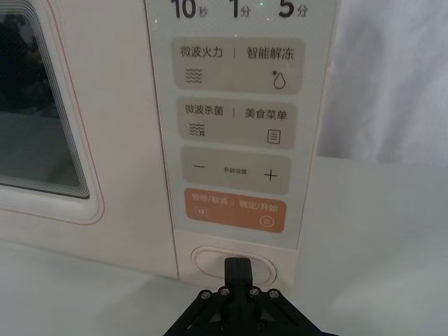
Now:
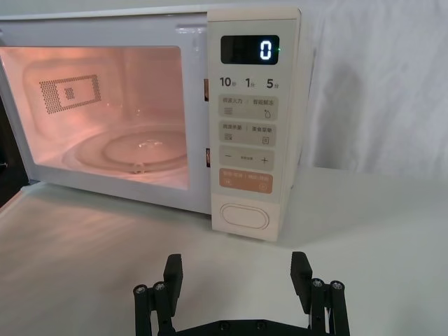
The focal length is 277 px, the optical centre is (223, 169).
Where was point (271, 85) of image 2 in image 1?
[289, 11]
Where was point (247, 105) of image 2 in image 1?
[234, 61]
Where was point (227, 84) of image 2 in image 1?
[189, 13]
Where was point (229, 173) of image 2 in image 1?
[203, 198]
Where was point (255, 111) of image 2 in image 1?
[253, 75]
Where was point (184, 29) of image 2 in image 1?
out of view
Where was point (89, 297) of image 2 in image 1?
out of view
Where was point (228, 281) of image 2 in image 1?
out of view
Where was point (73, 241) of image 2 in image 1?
out of view
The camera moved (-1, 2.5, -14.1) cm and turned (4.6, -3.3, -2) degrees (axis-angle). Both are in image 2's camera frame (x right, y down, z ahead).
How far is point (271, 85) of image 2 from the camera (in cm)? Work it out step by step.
Same point in image 1: (289, 11)
Lens distortion: small
With the camera's turn undone = (289, 11) rotated by (-4.6, 3.3, 2) degrees = (308, 40)
Shift in y = 40 - 85 = -45 px
Pixels from centre = 40 - 169 = -129 px
Depth = (focal length × move down - pixels from centre × move ahead) / shift = (277 × 2.5 - (-129) × (-14.1)) / (-45) = (692.5 - 1818.9) / (-45) = -1126.4 / (-45) = 25.0 cm
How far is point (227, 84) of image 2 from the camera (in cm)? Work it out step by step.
Same point in image 1: (189, 13)
Lens distortion: small
With the camera's turn undone = (189, 13) rotated by (-4.6, 3.3, 2) degrees = (211, 41)
Shift in y = 41 - 84 = -43 px
Pixels from centre = 41 - 169 = -128 px
Depth = (focal length × move down - pixels from centre × move ahead) / shift = (277 × 2.5 - (-128) × (-14.1)) / (-43) = (692.5 - 1804.8) / (-43) = -1112.3 / (-43) = 25.9 cm
